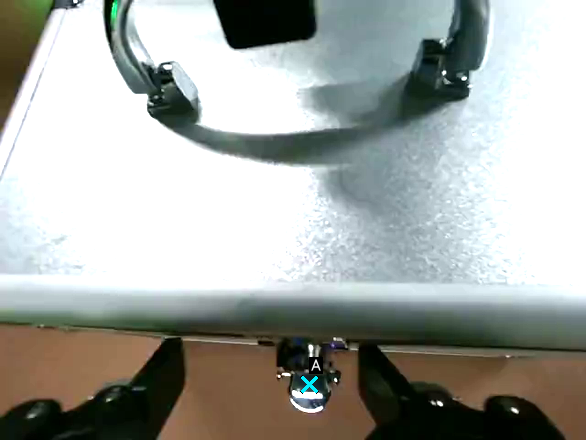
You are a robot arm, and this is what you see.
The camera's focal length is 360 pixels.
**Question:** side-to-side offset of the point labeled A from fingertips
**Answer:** 1.5 centimetres right

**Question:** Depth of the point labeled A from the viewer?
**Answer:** 14.1 centimetres

